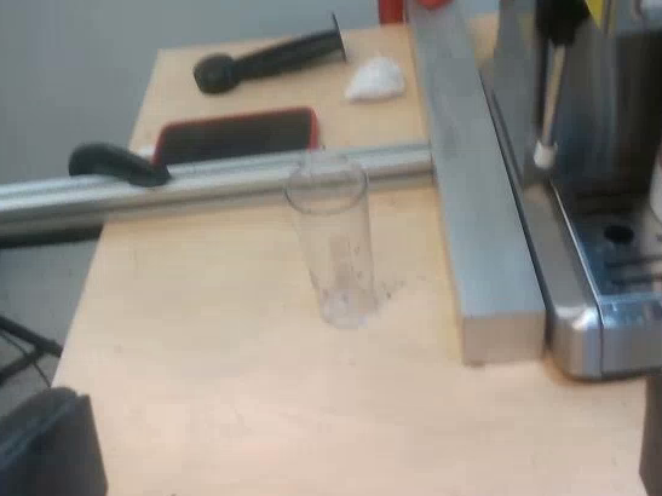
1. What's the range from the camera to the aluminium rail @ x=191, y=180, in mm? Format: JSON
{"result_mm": 604}
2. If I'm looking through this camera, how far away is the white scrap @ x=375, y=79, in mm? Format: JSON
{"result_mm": 683}
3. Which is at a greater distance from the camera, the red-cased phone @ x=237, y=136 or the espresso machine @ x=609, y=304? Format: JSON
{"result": "red-cased phone"}
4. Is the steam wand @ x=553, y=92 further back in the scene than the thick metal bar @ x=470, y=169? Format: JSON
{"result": false}
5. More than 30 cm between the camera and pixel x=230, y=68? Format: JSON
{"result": true}
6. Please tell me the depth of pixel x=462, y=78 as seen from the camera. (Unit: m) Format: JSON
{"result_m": 0.62}
